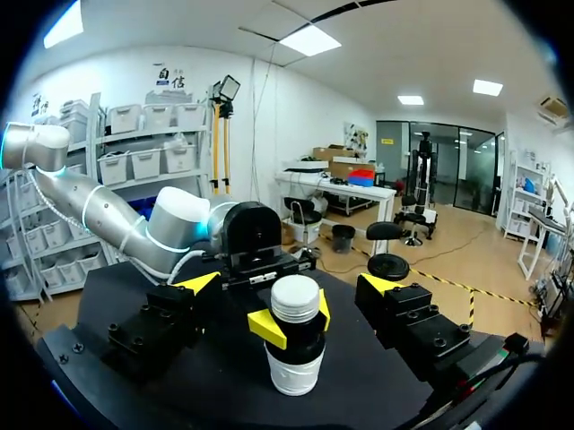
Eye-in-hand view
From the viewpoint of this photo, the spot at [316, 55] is 2.05 meters away.
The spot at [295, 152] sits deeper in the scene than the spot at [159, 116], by 1.73 meters.
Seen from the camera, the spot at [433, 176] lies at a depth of 2.41 meters.
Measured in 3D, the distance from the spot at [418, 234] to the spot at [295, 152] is 2.40 meters.
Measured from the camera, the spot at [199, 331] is 0.07 meters away.
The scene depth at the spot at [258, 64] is 2.09 meters.
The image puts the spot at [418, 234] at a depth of 2.52 meters.
